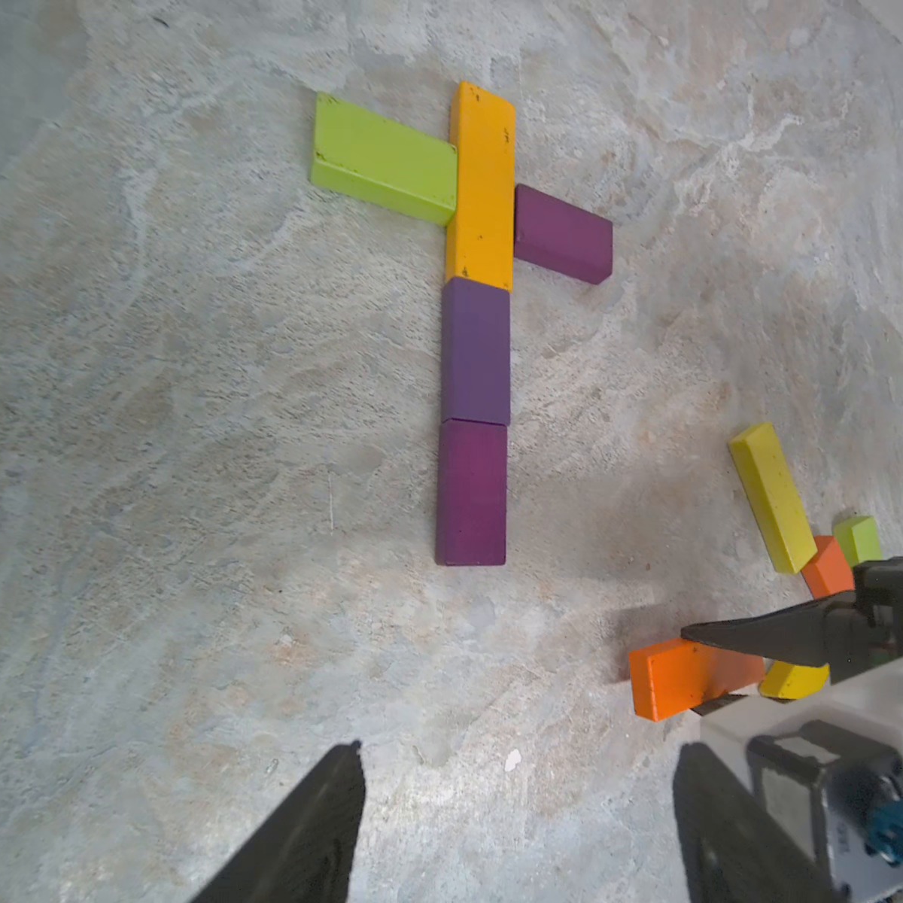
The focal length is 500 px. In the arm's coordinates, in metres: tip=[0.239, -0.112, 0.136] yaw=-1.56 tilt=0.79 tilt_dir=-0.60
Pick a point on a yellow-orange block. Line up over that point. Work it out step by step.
Yellow-orange block: at (481, 183)
Spot straight below the gripper: (369, 654)
Error right in the picture ≈ 0.038 m
Error up in the picture ≈ 0.195 m
Picture right, in the arm's axes = (cos(yaw), sin(yaw)) = (cos(-1.56), sin(-1.56)) = (0.011, -1.000)
Picture up, in the arm's axes = (-sin(yaw), cos(yaw)) = (1.000, 0.011)
Move = error right × picture right + error up × picture up = 0.038 × (0.011, -1.000) + 0.195 × (1.000, 0.011) = (0.195, -0.036) m
Target = tip + move = (0.239, -0.112) + (0.195, -0.036) = (0.434, -0.148) m
Distance to move = √(0.195² + (-0.036)²) = 0.198 m
Lined up before the move (within 0.02 m)? 0.198 ≥ 0.02, so no
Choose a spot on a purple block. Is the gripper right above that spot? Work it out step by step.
Purple block: at (561, 232)
Spot straight below the gripper: (369, 654)
Error right in the picture ≈ 0.082 m
Error up in the picture ≈ 0.185 m
Picture right, in the arm's axes = (cos(yaw), sin(yaw)) = (cos(-1.56), sin(-1.56)) = (0.011, -1.000)
Picture up, in the arm's axes = (-sin(yaw), cos(yaw)) = (1.000, 0.011)
Move = error right × picture right + error up × picture up = 0.082 × (0.011, -1.000) + 0.185 × (1.000, 0.011) = (0.186, -0.080) m
Target = tip + move = (0.239, -0.112) + (0.186, -0.080) = (0.425, -0.192) m
Distance to move = √(0.186² + (-0.080)²) = 0.202 m
Lined up (within 0.02 m)? 0.202 ≥ 0.02, so no
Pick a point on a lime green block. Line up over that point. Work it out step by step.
Lime green block: at (384, 160)
Spot straight below the gripper: (369, 654)
Error right in the picture ≈ -0.006 m, after correcting for the viewing angle (in raw pixels, the point is right of the landing spot)
Error up in the picture ≈ 0.189 m
Picture right, in the arm's axes = (cos(yaw), sin(yaw)) = (cos(-1.56), sin(-1.56)) = (0.011, -1.000)
Picture up, in the arm's axes = (-sin(yaw), cos(yaw)) = (1.000, 0.011)
Move = error right × picture right + error up × picture up = -0.006 × (0.011, -1.000) + 0.189 × (1.000, 0.011) = (0.189, 0.008) m
Target = tip + move = (0.239, -0.112) + (0.189, 0.008) = (0.428, -0.104) m
Distance to move = √(0.189² + 0.008²) = 0.189 m
Lined up before the move (within 0.02 m)? 0.189 ≥ 0.02, so no
